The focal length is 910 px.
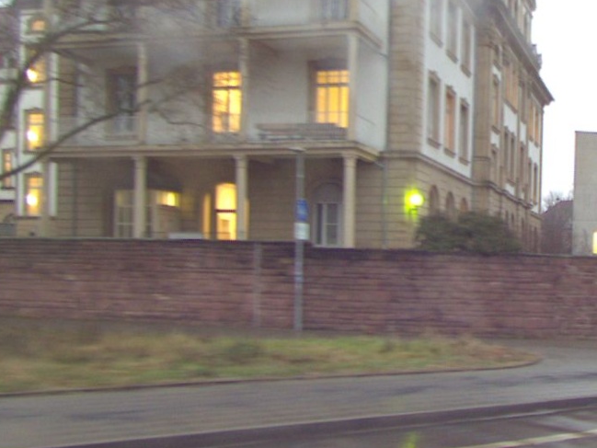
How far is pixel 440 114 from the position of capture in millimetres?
40218

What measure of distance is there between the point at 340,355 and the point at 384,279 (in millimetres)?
8563

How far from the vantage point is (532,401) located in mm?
11786

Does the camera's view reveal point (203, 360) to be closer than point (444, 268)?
Yes

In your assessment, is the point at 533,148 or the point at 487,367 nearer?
the point at 487,367

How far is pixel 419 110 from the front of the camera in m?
36.7

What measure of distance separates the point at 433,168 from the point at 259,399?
28.7 metres

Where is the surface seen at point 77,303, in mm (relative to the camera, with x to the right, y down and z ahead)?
(-6075, 2149, 26514)

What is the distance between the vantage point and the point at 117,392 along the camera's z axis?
11407 millimetres

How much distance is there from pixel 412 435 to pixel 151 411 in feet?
9.48

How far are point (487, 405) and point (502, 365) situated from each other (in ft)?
14.1

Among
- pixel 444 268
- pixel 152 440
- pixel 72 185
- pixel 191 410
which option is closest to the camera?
pixel 152 440

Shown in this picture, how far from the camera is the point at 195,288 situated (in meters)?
25.3

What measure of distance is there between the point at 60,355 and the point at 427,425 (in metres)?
5.78

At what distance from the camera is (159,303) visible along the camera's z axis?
25.6 meters

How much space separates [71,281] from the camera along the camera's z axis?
26621mm

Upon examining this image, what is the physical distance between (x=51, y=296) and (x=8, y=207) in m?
47.2

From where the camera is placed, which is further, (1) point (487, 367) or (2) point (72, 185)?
(2) point (72, 185)

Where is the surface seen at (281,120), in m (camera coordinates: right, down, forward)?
(-0.58, -3.79, 35.87)

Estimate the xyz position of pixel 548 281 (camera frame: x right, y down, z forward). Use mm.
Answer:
(6728, 1446, 23835)

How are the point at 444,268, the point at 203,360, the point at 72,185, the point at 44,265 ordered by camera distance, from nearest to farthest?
1. the point at 203,360
2. the point at 444,268
3. the point at 44,265
4. the point at 72,185

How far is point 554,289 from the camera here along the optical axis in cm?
2384

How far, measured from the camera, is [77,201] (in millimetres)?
42220
